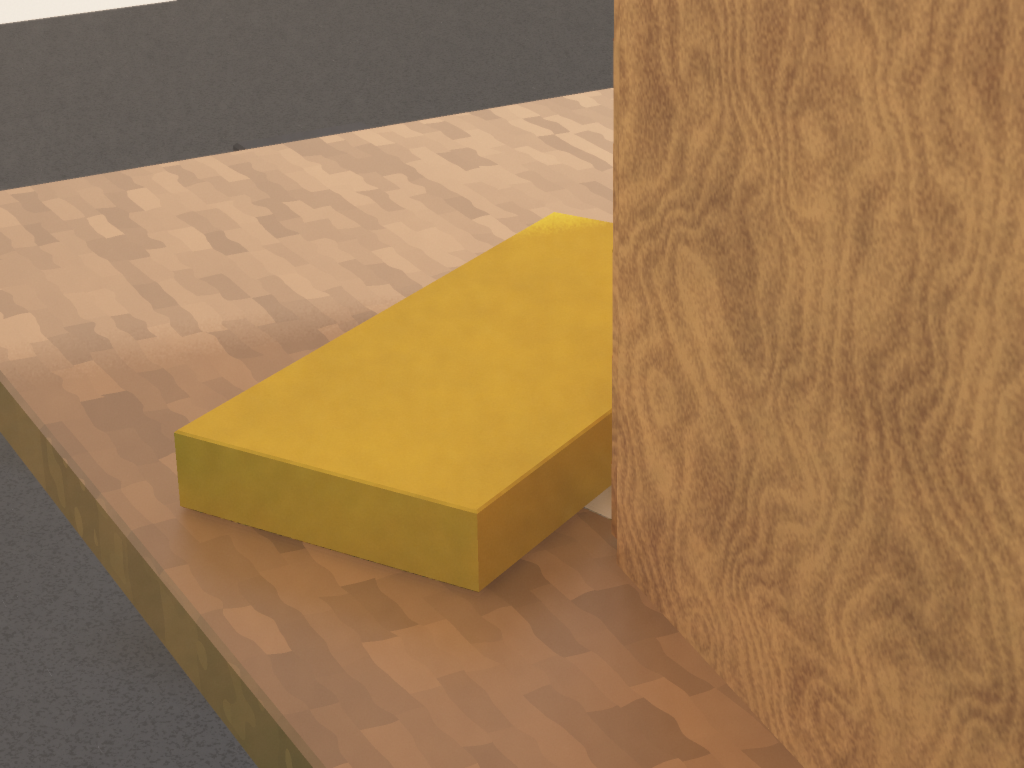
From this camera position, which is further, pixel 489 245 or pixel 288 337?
pixel 489 245

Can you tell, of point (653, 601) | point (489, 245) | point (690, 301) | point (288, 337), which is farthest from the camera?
point (489, 245)

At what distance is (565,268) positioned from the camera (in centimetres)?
84.6

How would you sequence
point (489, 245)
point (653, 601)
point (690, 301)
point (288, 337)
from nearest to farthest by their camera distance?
point (690, 301)
point (653, 601)
point (288, 337)
point (489, 245)

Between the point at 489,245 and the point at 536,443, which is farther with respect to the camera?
the point at 489,245

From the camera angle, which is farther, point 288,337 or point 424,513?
point 288,337

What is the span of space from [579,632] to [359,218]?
38.6cm

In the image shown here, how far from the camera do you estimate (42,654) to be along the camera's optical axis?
2.45 meters

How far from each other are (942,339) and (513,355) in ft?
1.00

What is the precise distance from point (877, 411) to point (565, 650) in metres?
0.16

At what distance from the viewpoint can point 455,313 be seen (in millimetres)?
804

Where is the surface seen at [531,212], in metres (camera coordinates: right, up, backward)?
(0.009, 0.079, -0.995)

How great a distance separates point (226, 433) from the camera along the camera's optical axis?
711 millimetres

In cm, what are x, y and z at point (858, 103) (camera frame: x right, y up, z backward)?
(8.0, 6.4, -49.6)

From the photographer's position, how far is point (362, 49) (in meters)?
4.83

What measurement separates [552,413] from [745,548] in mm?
143

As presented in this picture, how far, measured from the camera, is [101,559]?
74.7cm

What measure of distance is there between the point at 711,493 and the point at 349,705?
0.12 metres

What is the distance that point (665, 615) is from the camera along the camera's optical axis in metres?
0.66

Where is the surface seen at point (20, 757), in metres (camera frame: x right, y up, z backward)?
(-0.516, -0.392, -2.262)

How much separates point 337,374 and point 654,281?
0.17 m

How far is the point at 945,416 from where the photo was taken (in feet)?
1.58

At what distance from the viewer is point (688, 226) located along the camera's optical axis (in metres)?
0.59
